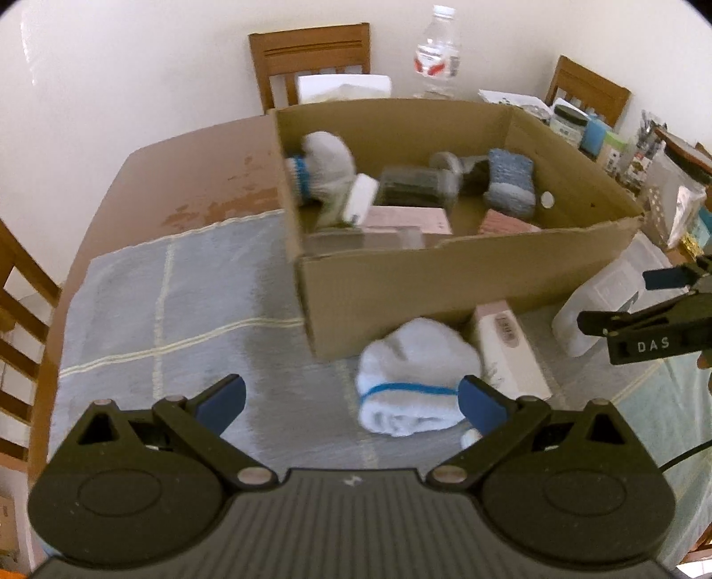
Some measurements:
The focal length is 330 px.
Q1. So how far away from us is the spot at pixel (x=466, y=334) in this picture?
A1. 23.5 centimeters from the camera.

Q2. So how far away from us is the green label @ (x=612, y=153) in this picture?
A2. 42.4 centimeters from the camera.

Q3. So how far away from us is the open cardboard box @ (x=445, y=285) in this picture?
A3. 18.4 centimeters from the camera.

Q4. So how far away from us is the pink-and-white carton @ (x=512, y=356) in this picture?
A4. 19.1 centimeters from the camera.

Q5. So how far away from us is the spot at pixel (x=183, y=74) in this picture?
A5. 78.1 centimeters from the camera.

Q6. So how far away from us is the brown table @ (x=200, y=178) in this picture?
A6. 40.6 centimeters from the camera.

